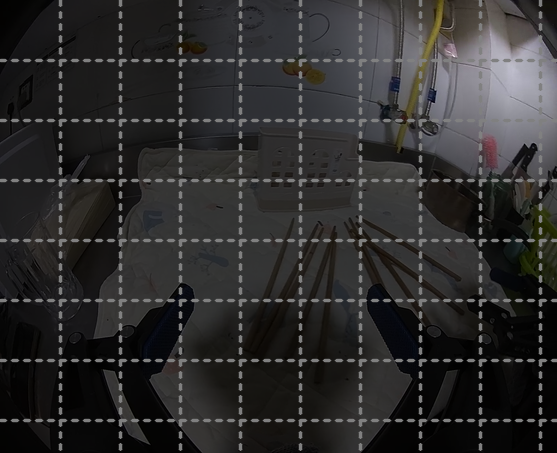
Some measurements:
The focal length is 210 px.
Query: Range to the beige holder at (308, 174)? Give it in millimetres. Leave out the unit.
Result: 361
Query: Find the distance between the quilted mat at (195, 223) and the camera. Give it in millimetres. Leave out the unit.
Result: 344
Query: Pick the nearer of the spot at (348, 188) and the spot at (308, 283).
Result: spot at (308, 283)
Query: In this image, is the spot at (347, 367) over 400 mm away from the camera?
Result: no
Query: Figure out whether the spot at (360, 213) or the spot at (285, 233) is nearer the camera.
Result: spot at (285, 233)
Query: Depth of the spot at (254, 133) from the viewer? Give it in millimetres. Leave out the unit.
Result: 437
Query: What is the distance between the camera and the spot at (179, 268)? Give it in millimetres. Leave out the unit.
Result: 262
